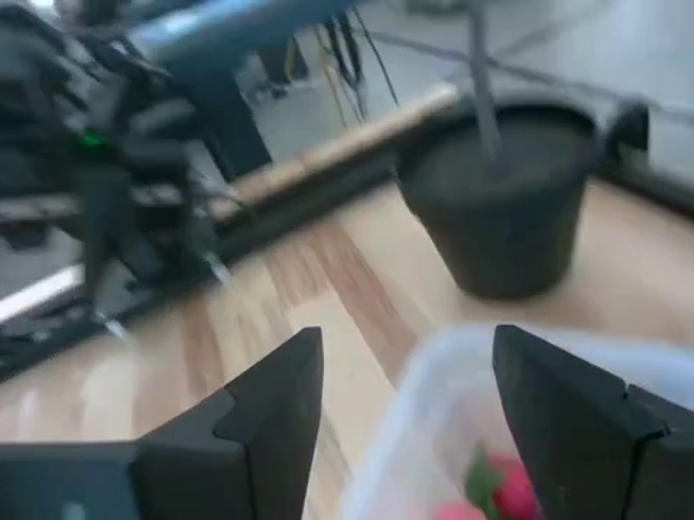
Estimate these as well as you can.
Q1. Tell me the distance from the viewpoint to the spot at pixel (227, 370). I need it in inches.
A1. 13.9 in

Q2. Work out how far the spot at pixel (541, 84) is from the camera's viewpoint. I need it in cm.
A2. 259.7 cm

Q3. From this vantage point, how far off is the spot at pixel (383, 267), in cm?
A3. 38.1 cm

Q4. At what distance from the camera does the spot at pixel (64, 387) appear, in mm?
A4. 404 mm

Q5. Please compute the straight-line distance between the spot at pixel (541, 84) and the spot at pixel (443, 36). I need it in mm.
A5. 1248 mm

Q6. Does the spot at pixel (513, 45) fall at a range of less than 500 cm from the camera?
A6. yes

